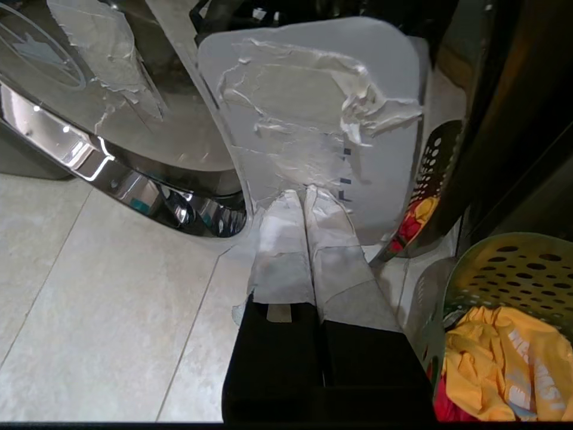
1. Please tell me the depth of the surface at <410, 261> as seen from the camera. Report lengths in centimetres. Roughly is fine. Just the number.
70
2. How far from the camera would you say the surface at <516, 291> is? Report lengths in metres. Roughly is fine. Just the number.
0.51
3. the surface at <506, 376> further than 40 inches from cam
no
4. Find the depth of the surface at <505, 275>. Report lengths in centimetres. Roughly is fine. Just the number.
47
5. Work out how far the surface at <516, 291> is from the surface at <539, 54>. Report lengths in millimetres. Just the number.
341
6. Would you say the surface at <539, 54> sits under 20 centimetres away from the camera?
no
